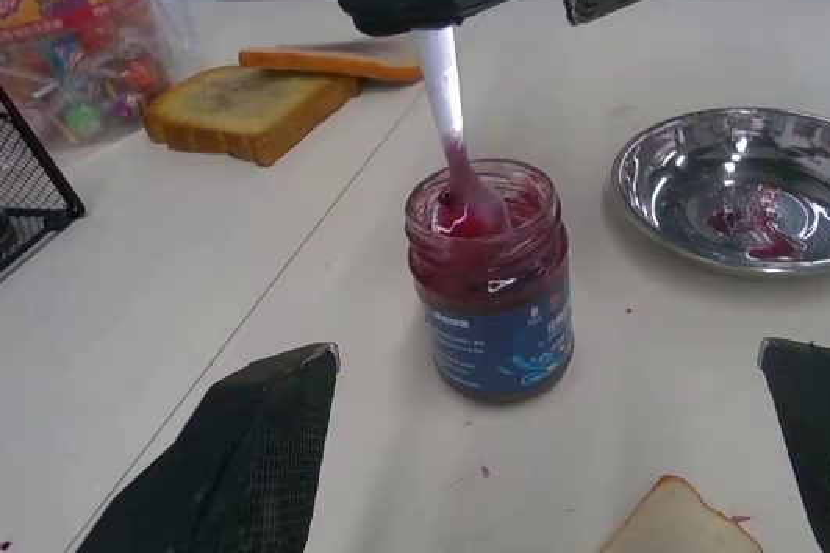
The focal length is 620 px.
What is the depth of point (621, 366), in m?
0.249
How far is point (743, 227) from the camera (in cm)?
30.1
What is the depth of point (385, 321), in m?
0.281
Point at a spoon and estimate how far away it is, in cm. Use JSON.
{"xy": [471, 210], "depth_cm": 20.7}
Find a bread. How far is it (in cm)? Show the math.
Location: (252, 114)
Edge pixels: (151, 105), (321, 122)
Span in pixels = √((321 - 151)² + (122 - 105)²) = 171 px
True span ≈ 12.6 cm
Depth = focal length · true span / span in pixels = 620 · 12.6 / 171 = 45.7 cm
